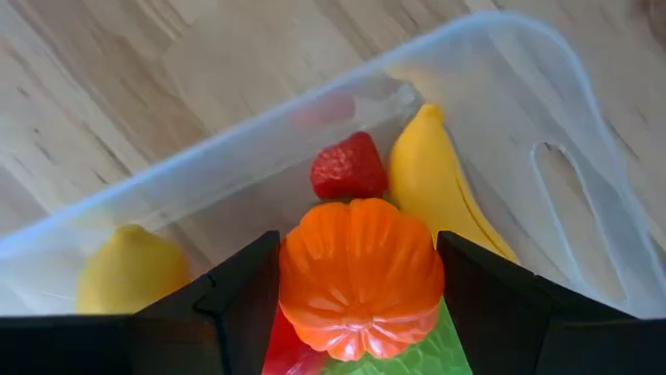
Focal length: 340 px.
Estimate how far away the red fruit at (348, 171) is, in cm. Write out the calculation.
Physical span ≈ 2.9 cm
Opposite edges: (313, 185), (380, 160)
Apparent span = √((380 − 313)² + (185 − 160)²) = 72 px
Distance = focal length × physical span / apparent span = 340 × 2.9 / 72 = 13.7 cm
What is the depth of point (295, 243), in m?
0.097
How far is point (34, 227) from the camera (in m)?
0.155
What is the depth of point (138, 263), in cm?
13.3
